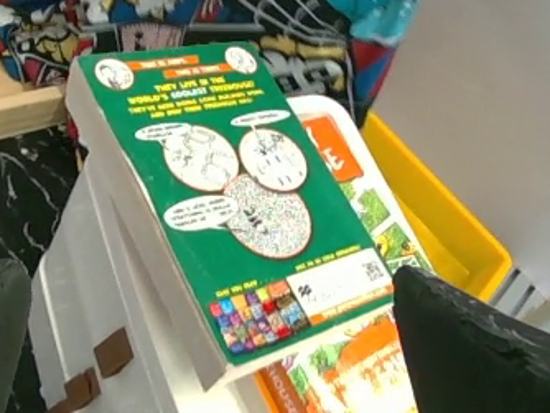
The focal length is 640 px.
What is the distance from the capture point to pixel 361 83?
55.0 cm

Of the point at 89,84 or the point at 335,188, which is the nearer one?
the point at 89,84

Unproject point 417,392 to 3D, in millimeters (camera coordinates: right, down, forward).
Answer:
(29, 38, 135)

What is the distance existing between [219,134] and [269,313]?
4.42 inches

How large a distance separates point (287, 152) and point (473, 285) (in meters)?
0.550

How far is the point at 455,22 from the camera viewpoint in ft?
2.744

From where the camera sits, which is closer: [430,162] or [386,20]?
[386,20]

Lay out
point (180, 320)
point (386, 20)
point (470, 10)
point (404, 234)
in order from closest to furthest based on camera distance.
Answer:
point (180, 320) < point (404, 234) < point (386, 20) < point (470, 10)

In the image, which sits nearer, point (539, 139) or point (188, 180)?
point (188, 180)

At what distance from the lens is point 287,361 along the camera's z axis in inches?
13.55

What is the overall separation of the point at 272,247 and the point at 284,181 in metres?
0.047

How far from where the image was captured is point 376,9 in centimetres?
51.4

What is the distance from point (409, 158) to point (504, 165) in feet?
0.403

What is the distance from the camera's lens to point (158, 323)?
0.358 metres

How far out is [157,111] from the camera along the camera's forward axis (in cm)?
36.2

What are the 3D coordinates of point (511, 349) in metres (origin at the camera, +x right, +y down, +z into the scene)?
(0.034, 0.021, 0.096)

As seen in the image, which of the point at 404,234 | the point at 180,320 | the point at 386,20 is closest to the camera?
the point at 180,320

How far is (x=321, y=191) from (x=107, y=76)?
5.60 inches

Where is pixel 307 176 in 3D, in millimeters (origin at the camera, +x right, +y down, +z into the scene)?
(19, -18, 388)

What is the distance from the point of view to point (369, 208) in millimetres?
430

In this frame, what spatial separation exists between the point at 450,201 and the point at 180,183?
61.5cm

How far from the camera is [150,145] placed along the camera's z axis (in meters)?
0.346

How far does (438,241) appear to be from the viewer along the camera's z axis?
912 millimetres
